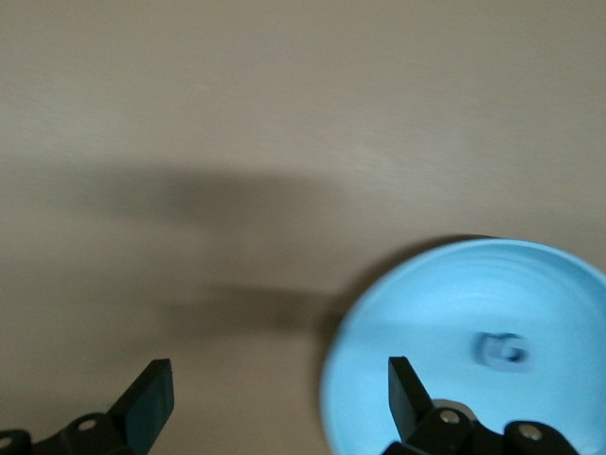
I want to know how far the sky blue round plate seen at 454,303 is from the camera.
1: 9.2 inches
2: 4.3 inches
1
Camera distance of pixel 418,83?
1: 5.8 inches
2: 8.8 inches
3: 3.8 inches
2
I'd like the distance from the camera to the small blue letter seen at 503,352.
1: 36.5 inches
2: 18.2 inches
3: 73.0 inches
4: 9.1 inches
4
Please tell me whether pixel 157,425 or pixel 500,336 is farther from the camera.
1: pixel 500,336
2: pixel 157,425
1
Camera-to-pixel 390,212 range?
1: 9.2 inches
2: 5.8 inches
1
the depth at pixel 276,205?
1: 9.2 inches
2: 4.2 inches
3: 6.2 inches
1
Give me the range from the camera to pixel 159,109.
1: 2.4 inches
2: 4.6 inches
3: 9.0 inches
3
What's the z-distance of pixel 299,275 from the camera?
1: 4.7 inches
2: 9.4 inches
2
